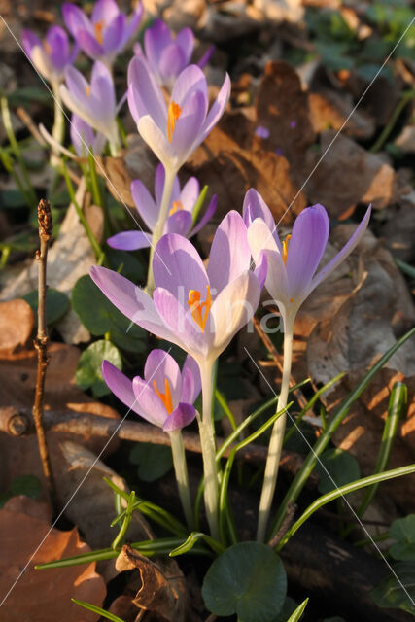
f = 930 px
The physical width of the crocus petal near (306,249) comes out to 0.4 inches.
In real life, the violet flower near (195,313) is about 3.7 inches long.
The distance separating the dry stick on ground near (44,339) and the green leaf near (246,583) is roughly 4.4 inches.
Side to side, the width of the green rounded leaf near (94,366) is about 0.7 inches.
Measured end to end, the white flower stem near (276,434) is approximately 3.2 inches.
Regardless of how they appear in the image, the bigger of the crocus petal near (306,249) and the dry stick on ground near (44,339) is the dry stick on ground.
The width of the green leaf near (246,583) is 1.2 inches.
